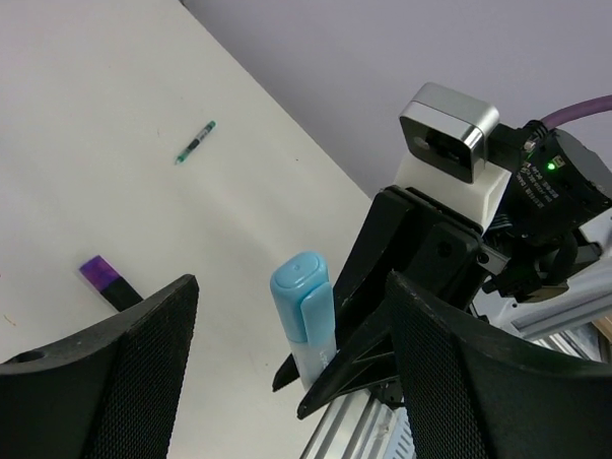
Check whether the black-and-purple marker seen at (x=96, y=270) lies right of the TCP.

no

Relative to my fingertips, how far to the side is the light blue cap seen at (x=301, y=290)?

right: 0.5 cm

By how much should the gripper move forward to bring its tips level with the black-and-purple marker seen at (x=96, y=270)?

14.7 cm

